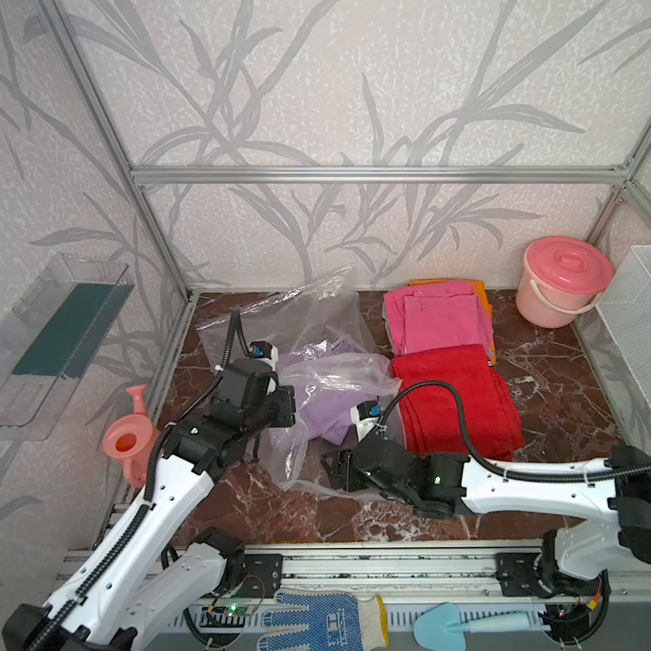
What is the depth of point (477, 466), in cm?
54.4
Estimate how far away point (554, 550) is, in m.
0.649
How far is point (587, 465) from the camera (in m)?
0.468
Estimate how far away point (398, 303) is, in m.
1.075
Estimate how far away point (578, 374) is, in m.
1.046
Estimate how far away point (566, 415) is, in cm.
96.7
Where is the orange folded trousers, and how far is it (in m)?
(483, 298), 1.146 m
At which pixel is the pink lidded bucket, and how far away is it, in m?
(550, 297), 1.026 m
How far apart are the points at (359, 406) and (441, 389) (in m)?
0.146
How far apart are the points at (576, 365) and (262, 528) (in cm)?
87.3
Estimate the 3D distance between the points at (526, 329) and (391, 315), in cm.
39.9
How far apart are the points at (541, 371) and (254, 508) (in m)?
0.775
